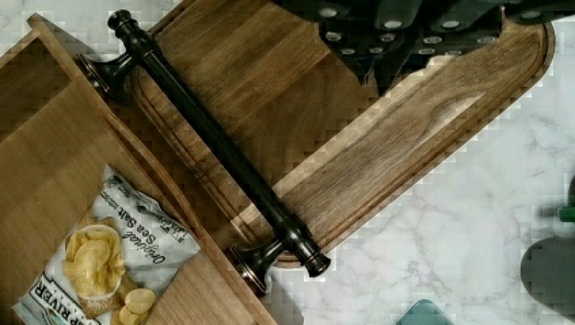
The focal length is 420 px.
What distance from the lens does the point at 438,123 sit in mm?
433

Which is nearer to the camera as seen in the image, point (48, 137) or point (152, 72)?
point (152, 72)

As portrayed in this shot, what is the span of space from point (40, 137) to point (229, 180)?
20.8 centimetres

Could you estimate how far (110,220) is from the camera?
39.0cm

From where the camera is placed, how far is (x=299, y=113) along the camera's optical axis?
444mm

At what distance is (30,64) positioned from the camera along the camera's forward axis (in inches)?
15.43

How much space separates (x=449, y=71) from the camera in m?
0.437

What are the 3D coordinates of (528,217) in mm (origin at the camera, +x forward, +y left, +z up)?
(428, -239, -60)

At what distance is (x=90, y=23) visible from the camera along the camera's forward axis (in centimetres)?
47.1

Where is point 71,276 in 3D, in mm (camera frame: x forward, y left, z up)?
(384, 204, -109)

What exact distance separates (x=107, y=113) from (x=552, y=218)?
440 millimetres

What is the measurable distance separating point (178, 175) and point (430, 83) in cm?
27.1

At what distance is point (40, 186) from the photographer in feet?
1.445

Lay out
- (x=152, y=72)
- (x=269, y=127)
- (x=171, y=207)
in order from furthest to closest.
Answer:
1. (x=269, y=127)
2. (x=152, y=72)
3. (x=171, y=207)

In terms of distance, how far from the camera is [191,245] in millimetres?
390

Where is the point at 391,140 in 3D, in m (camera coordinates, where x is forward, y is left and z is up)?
(0.435, -0.101, 0.019)

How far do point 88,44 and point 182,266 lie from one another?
10.57 inches

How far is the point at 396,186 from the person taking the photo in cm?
43.0

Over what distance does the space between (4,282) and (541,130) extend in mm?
579

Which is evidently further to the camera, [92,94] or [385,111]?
[385,111]

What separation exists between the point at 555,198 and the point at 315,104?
0.863 feet

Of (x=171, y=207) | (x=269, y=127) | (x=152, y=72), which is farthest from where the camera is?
(x=269, y=127)

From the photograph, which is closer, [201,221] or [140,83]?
[201,221]
